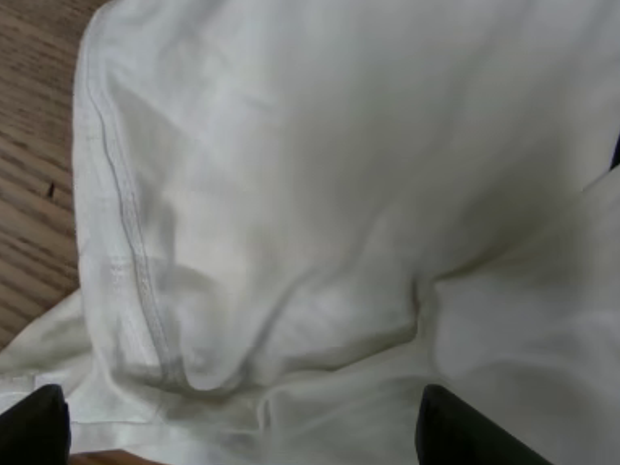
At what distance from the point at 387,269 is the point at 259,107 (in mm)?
62

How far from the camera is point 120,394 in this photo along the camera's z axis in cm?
16.1

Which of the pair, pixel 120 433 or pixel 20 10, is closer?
pixel 20 10

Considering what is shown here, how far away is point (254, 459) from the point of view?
178mm

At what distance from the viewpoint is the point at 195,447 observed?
173mm

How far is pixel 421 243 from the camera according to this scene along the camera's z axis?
0.536ft

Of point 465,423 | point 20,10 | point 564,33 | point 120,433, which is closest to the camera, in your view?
point 465,423

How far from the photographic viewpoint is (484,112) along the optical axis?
15.1 centimetres

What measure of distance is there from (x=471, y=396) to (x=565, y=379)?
0.029 meters

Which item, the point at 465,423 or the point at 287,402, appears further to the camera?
the point at 287,402

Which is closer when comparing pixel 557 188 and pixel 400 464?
pixel 557 188

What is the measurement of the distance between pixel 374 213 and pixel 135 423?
10.2cm

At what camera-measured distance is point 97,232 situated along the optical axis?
0.144 meters

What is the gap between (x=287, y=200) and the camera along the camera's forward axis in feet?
0.502

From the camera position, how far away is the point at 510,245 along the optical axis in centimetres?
16.6

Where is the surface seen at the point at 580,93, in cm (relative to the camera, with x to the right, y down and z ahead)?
(7.3, -3.8, 15.2)

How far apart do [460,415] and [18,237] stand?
130 millimetres

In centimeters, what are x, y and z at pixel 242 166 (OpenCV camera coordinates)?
(-2.0, -1.9, 14.7)

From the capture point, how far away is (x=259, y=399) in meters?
0.171

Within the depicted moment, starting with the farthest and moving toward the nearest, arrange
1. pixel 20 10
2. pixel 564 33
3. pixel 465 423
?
pixel 564 33 > pixel 20 10 > pixel 465 423

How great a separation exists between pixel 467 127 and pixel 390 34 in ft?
0.111

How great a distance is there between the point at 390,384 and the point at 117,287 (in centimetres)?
9.2

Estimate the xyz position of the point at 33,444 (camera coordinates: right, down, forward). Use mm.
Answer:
(-42, 33, 76)
